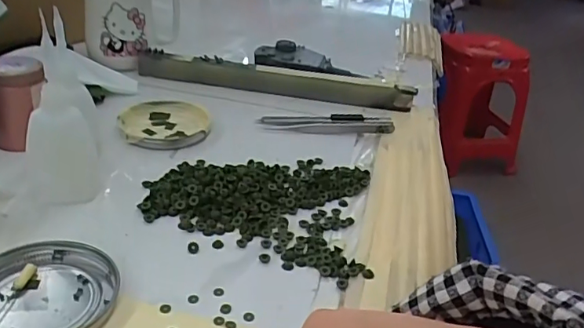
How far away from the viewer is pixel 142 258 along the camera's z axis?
1.056 feet

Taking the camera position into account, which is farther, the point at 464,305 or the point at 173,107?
the point at 173,107

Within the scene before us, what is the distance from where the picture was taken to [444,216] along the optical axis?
394 millimetres

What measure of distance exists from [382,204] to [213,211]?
0.404ft

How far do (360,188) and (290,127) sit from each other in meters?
0.113

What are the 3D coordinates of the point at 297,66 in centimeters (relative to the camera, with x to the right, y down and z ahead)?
(0.6, -10.8, 58.4)

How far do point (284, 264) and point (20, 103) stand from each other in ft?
0.794

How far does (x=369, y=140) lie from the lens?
0.496 metres

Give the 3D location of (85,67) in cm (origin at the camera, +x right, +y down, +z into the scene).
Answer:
(-20.9, -9.8, 53.4)

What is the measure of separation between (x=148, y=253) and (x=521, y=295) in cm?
21.6

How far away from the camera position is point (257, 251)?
33.9 centimetres

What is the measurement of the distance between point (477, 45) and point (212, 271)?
192.0cm

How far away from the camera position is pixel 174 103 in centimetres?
50.9

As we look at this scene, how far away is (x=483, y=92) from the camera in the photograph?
2.114 metres

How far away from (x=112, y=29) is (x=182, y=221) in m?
0.296

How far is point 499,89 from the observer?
86.85 inches

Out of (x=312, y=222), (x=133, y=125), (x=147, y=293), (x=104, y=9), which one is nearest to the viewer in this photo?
(x=147, y=293)

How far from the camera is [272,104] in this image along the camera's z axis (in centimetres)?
54.1

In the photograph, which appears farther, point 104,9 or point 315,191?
point 104,9

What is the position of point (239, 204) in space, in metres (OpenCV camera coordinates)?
(-0.037, 0.028, 0.366)

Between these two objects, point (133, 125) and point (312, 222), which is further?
point (133, 125)

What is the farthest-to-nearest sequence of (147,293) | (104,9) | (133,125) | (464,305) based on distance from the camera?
(104,9) > (133,125) > (147,293) > (464,305)

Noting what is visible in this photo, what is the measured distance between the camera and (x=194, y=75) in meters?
0.579
